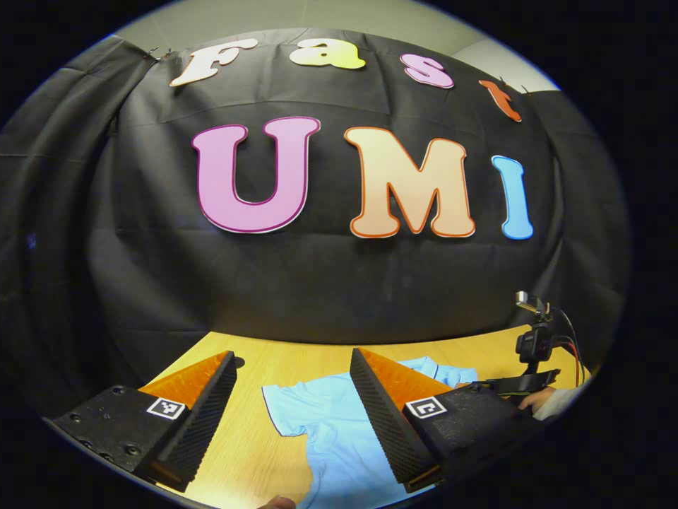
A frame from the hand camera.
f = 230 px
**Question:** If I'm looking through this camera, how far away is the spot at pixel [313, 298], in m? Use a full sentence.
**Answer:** From the lens, the spot at pixel [313, 298] is about 0.503 m away.

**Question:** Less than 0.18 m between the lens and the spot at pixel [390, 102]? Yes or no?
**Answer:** no

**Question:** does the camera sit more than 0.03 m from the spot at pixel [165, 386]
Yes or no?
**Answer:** yes

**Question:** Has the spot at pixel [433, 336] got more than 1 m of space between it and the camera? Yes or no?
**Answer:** no

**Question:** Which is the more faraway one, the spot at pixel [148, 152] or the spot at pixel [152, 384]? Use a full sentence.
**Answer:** Of the spot at pixel [148, 152] and the spot at pixel [152, 384], the one sitting further away is the spot at pixel [148, 152].

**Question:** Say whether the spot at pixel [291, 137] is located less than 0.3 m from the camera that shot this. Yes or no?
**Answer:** no

